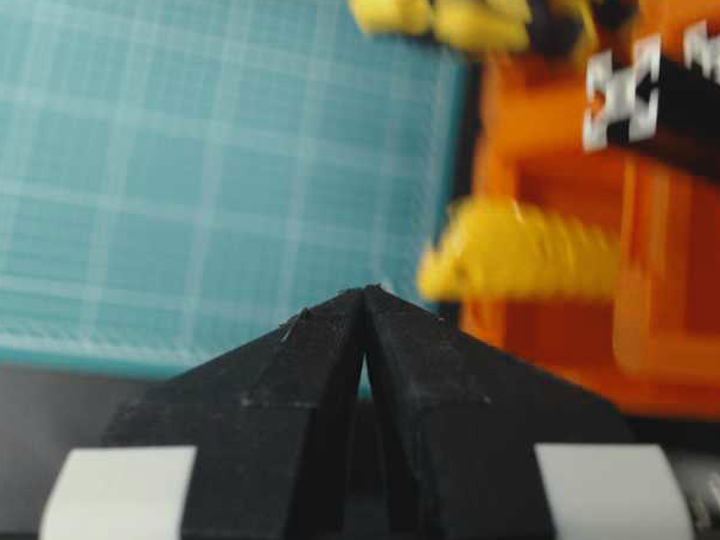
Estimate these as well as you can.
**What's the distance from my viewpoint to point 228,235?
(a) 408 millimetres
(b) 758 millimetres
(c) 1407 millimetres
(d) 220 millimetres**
(a) 408 millimetres

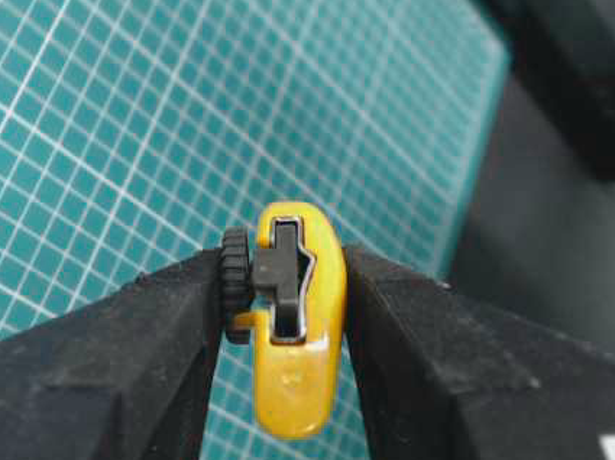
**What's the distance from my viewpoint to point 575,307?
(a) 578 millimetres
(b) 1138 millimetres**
(a) 578 millimetres

